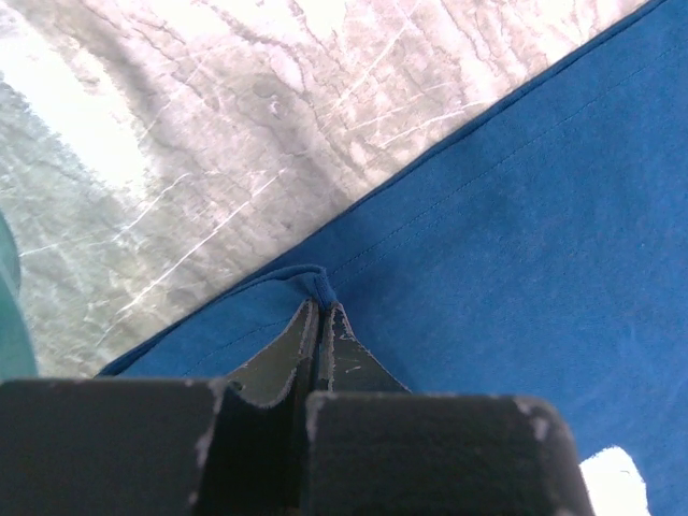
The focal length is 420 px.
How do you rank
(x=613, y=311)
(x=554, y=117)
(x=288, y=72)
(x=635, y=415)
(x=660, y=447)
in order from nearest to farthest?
1. (x=288, y=72)
2. (x=554, y=117)
3. (x=613, y=311)
4. (x=635, y=415)
5. (x=660, y=447)

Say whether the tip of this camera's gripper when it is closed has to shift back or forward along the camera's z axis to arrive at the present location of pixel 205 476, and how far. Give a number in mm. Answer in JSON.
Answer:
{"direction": "back", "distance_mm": 114}

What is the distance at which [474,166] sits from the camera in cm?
17.5

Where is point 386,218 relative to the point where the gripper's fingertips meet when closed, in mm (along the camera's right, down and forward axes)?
(24, -35, 27)

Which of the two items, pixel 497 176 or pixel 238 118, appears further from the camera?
pixel 497 176

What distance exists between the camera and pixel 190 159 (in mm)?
150

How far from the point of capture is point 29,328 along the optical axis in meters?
0.16

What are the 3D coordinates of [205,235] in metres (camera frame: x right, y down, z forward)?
(-0.053, -0.010, 0.164)

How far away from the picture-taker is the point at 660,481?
0.34 m

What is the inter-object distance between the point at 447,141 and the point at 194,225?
10.6 cm

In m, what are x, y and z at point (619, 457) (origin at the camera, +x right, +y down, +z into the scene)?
(0.204, 0.145, 0.306)

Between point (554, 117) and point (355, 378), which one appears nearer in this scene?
point (355, 378)

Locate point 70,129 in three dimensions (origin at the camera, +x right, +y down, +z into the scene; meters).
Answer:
(-0.090, -0.043, 0.137)

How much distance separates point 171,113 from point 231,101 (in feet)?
0.07

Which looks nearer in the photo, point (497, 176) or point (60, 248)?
point (60, 248)

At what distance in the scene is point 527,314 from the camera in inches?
8.63

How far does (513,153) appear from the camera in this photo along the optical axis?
0.579ft

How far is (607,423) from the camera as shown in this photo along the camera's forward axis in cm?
28.0

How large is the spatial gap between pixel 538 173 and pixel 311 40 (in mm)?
111

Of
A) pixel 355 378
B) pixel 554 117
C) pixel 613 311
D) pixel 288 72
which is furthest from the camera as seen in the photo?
pixel 613 311

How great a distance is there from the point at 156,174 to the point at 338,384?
111 millimetres

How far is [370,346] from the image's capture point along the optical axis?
0.674ft

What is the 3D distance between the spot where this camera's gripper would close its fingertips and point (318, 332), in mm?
31

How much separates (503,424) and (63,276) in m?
0.17

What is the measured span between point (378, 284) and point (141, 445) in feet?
0.53

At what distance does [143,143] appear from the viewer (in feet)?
0.47

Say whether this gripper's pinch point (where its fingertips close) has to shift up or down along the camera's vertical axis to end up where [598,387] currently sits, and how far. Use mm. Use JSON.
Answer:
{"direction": "down", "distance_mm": 61}
